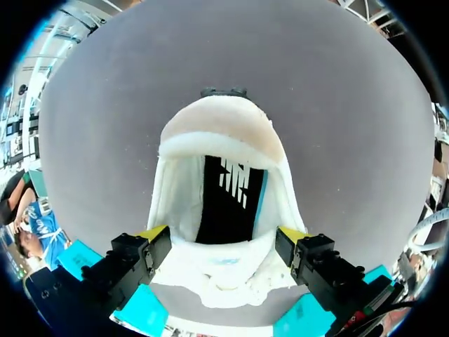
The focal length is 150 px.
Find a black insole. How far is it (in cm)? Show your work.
Pixel: (228, 203)
Opposite edges: (203, 199), (257, 205)
Size in pixels = sqrt((257 - 203)^2 + (205 - 199)^2) = 54 px
Physical size ≈ 4.8 cm
Depth = focal length * physical size / size in pixels = 150 * 4.8 / 54 = 13.3 cm
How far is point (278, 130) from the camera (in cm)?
15.2
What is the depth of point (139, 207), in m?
0.20
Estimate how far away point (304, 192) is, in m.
0.17
